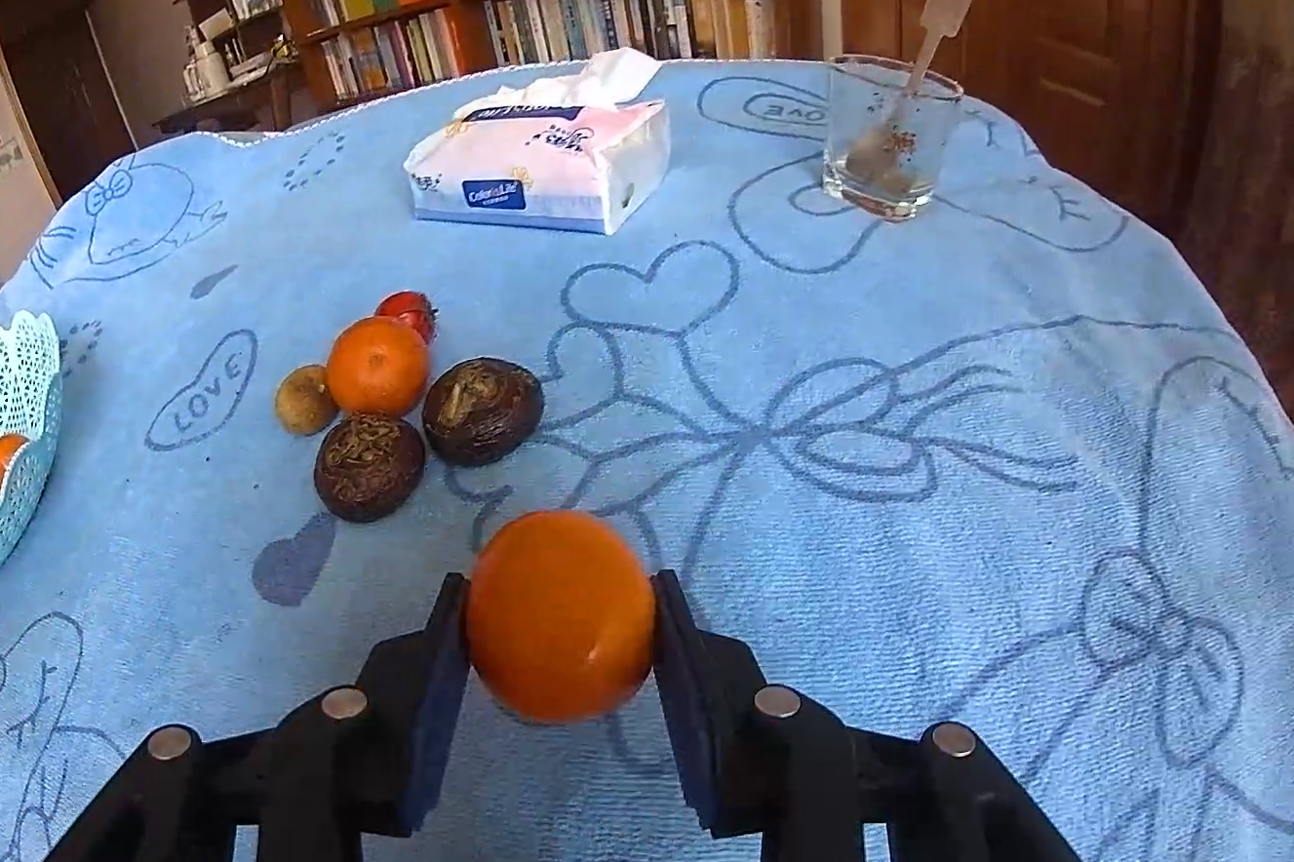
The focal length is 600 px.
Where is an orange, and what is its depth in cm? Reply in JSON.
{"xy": [563, 608], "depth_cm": 10.3}
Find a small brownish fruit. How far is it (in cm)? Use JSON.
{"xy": [481, 406], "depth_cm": 19.1}
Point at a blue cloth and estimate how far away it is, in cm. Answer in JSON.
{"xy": [974, 463], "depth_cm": 16.1}
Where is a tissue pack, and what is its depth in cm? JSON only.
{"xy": [578, 168], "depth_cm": 25.9}
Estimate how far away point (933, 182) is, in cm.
25.5
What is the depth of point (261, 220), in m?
0.394
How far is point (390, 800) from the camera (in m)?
0.064
